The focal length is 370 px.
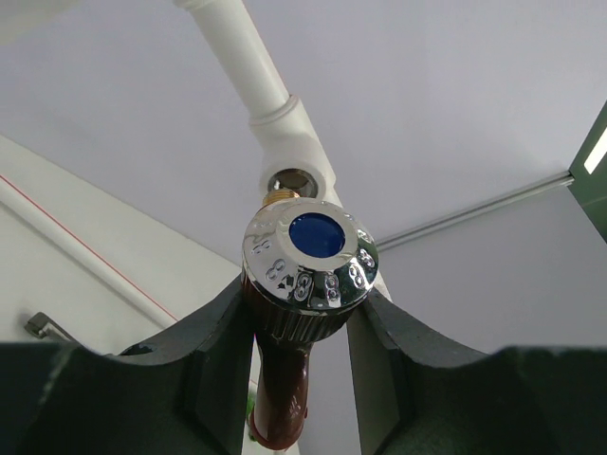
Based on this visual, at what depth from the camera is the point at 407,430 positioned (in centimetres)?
6.3

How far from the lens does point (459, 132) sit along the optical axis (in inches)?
29.62

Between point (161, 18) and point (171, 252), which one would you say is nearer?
point (161, 18)

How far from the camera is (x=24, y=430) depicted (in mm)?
30

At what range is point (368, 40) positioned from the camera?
1.649ft

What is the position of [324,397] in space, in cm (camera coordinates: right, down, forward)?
(5.3, 46.7, 105.4)

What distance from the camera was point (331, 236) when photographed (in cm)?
10.8

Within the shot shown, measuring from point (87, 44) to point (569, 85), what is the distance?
0.826 metres

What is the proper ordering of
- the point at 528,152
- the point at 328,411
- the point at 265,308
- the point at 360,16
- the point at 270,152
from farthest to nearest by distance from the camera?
the point at 328,411 > the point at 528,152 > the point at 360,16 > the point at 270,152 > the point at 265,308

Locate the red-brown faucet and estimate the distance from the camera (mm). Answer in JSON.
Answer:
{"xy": [309, 261], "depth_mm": 99}

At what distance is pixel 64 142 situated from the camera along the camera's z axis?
0.521 meters

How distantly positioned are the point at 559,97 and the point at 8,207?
3.158 ft

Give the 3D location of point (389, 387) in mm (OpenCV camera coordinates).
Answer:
(15, 27, 65)

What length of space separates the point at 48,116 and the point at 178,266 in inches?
14.43

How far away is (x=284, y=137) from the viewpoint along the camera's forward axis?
236mm

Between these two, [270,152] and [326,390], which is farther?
[326,390]

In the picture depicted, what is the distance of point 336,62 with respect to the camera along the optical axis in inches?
20.37

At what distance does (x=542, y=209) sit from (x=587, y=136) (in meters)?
0.217
